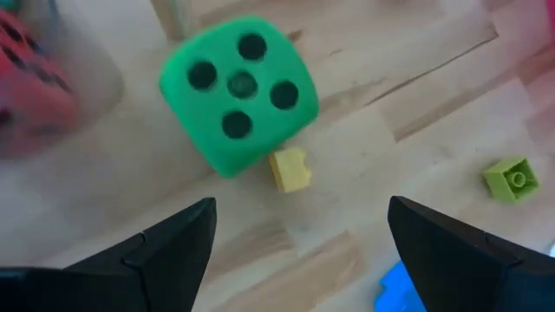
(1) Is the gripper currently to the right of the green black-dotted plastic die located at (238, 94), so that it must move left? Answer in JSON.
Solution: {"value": true}
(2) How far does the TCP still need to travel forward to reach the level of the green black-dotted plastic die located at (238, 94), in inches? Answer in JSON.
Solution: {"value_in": 2.5}
